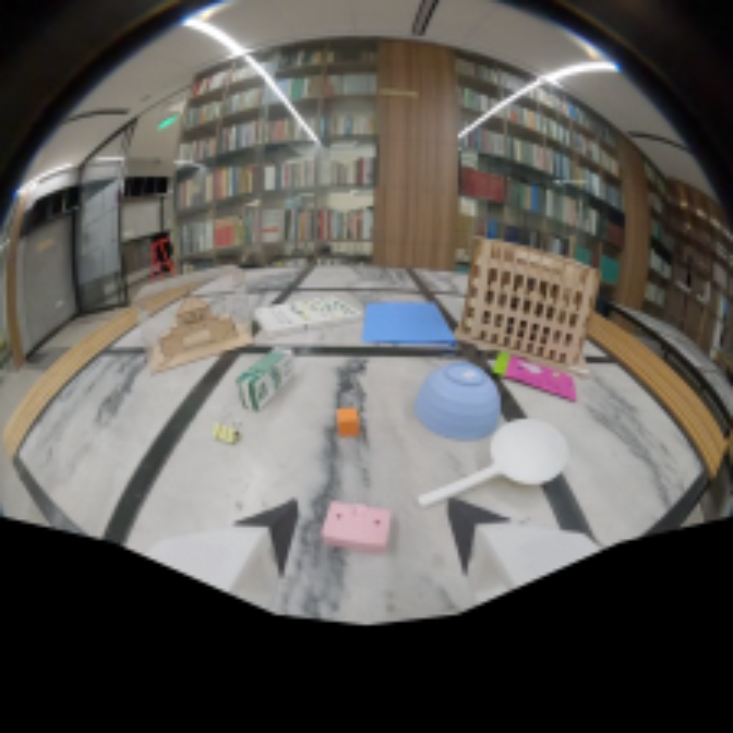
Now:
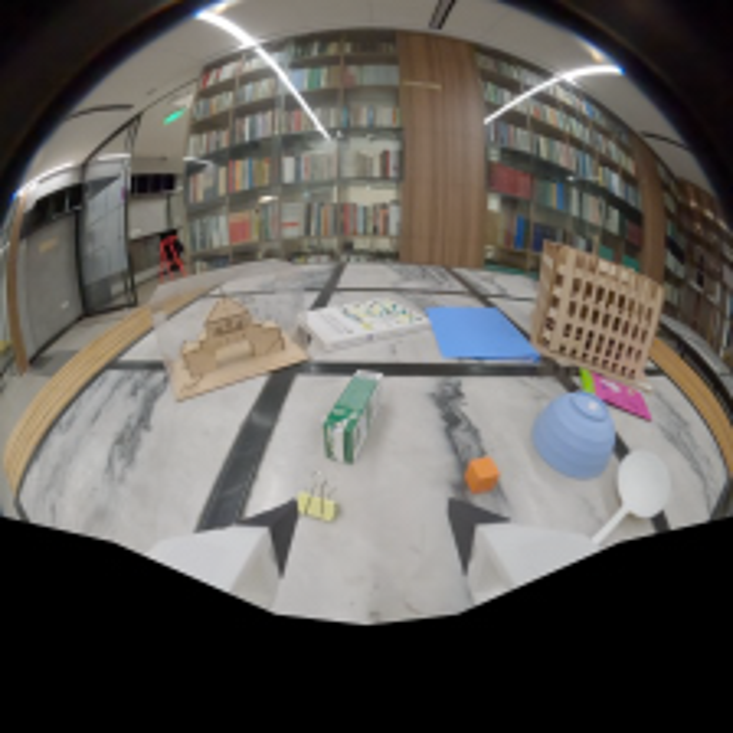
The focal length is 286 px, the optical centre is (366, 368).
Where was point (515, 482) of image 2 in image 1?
[381, 432]
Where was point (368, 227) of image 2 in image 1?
[342, 232]
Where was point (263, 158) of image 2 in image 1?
[246, 167]
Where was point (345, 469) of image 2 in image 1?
[252, 414]
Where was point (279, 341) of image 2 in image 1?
[233, 330]
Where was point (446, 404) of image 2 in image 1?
[347, 375]
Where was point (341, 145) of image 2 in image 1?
[319, 154]
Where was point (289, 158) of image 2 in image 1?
[270, 167]
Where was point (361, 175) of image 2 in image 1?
[336, 182]
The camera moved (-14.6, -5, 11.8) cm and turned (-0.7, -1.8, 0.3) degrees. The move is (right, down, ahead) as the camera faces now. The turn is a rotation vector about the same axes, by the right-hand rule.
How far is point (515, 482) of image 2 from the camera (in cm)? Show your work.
In image 1: (381, 432)
Lens distortion: too large to triangulate
Depth ~ 29.6 cm
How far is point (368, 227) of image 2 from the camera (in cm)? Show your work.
In image 1: (342, 232)
Lens distortion: too large to triangulate
Depth ~ 203.6 cm
